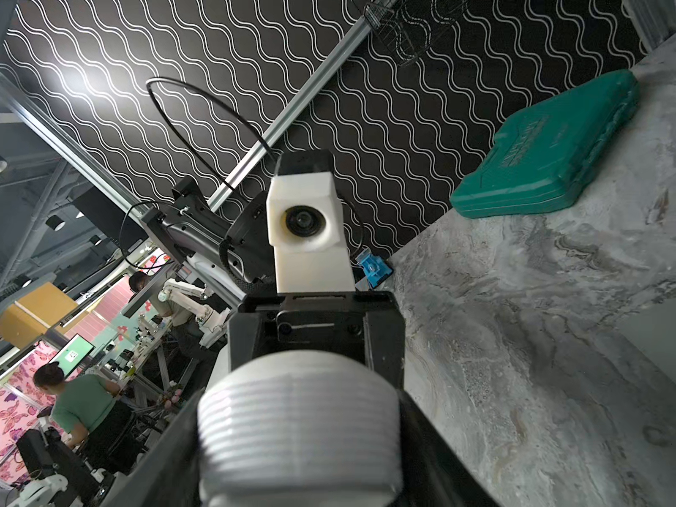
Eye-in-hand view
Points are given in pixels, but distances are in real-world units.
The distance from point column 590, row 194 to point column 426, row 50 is 398 mm.
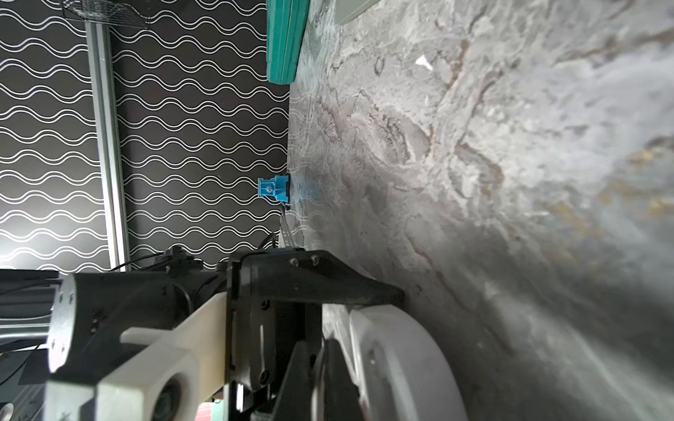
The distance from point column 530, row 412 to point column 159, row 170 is 742 mm.
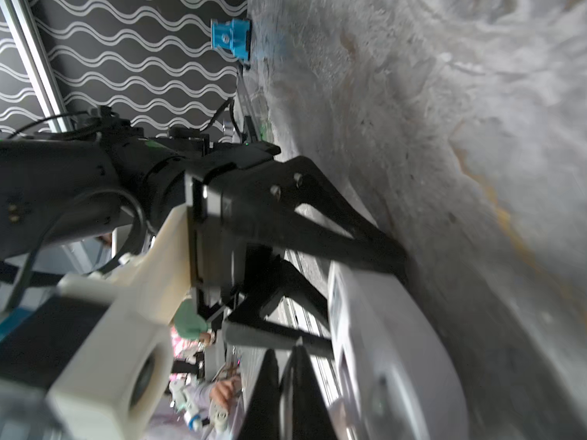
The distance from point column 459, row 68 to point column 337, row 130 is 88 mm.
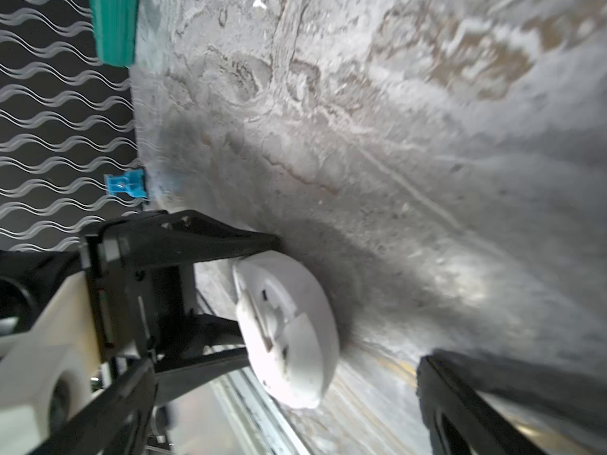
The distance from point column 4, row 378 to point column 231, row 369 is 101 mm.
